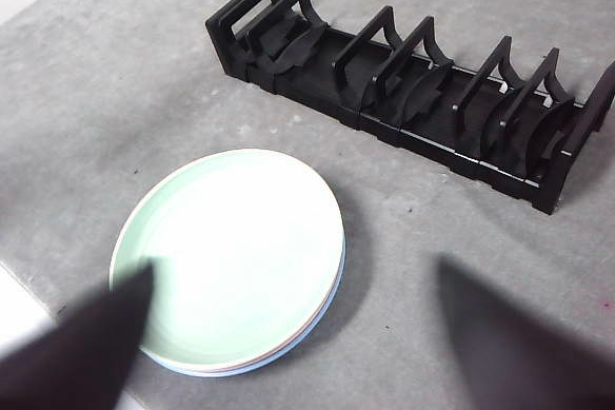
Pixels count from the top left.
Measure how far the dish rack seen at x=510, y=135 is from the gripper's fingertips. Use centimetres. Leave out the unit. -> 32.5
